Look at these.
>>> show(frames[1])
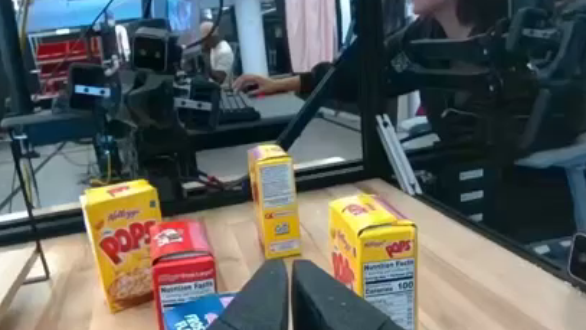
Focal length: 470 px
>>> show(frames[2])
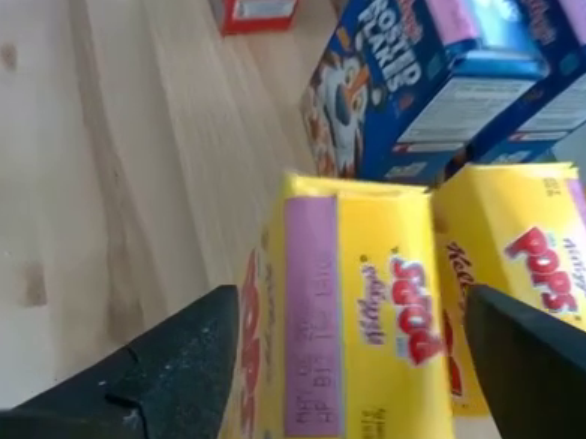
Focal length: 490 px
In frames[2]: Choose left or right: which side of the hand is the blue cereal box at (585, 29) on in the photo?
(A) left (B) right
(B)
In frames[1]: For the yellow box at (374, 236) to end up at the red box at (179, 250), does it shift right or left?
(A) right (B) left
(B)
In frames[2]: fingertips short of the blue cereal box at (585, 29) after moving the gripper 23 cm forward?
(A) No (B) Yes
(A)
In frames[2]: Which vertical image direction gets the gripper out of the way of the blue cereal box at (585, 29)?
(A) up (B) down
(B)
